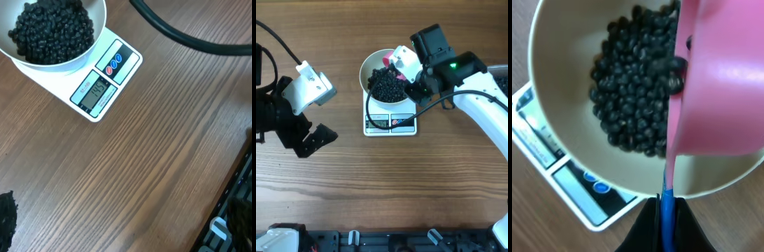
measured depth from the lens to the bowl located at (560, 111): 154 millimeters.
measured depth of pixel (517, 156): 244 millimeters.
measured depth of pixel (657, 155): 188 millimeters.
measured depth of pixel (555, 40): 153 millimeters.
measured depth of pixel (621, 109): 186 millimeters.
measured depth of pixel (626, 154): 179 millimeters.
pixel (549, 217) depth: 244 millimeters.
